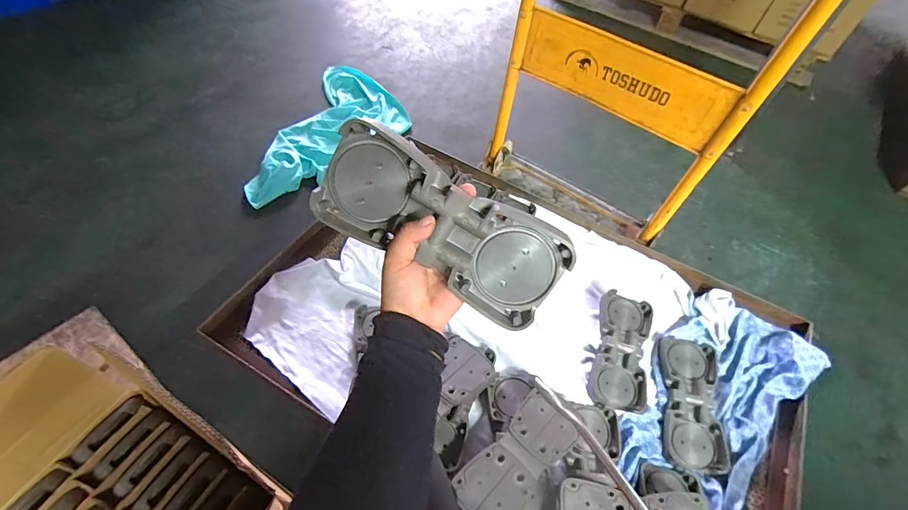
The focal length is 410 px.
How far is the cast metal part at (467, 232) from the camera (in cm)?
37.7
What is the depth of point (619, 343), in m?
0.805
